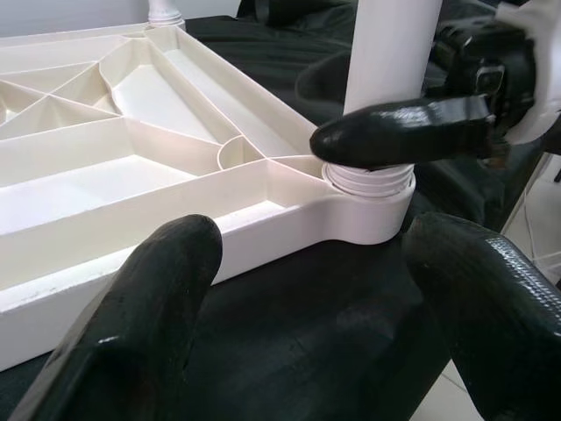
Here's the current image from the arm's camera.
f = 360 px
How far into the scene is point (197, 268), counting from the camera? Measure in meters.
Its depth is about 0.081 m.

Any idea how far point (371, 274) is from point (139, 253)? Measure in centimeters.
The distance is about 15.1 cm.

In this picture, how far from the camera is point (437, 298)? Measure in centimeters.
8.3 cm.

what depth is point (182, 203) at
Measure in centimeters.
About 17.6 cm.

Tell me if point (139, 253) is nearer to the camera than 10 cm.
Yep

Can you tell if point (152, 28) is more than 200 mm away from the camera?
Yep

